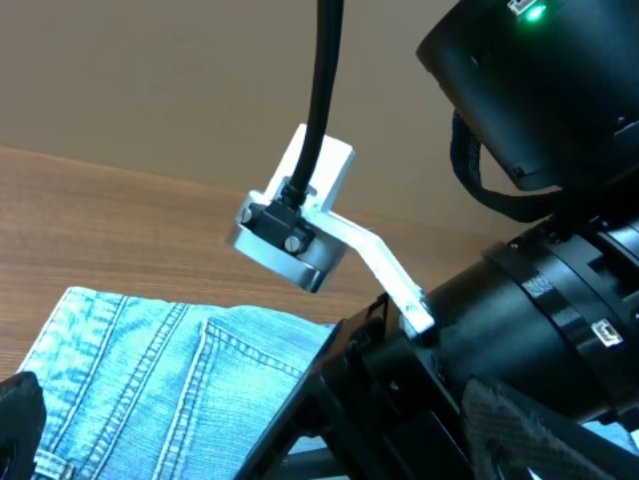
How far forward of the tool tip is the denim at <168, 375>, along the tool axis? Answer in a sentence.
Looking down the gripper's axis, the fingertips are behind the denim at <168, 375> by 133 mm.
